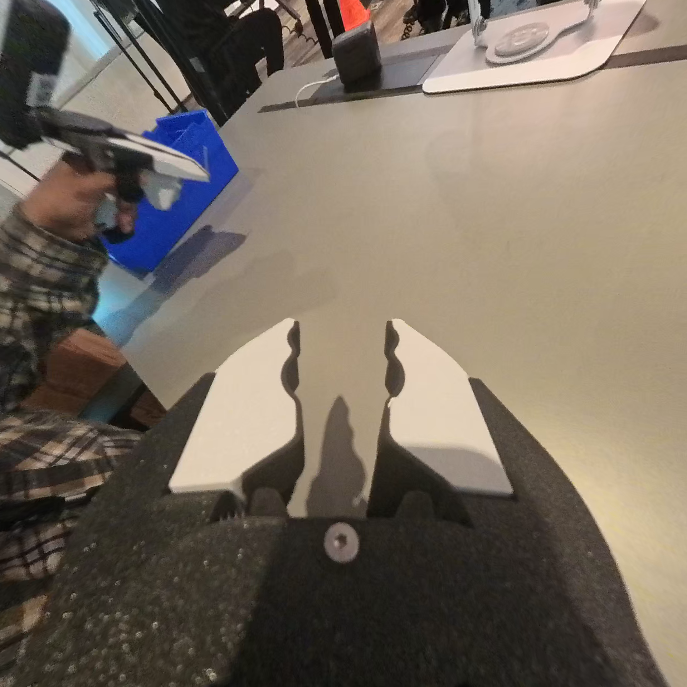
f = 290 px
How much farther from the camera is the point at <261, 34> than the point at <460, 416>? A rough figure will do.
About 187 centimeters

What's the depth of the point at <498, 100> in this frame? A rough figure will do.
About 36 centimeters

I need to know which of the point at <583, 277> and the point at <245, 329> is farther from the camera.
The point at <245, 329>

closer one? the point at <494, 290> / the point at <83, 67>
The point at <494, 290>

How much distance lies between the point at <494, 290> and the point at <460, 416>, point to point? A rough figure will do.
About 21 centimeters

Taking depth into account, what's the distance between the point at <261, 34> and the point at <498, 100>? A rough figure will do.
About 251 centimeters

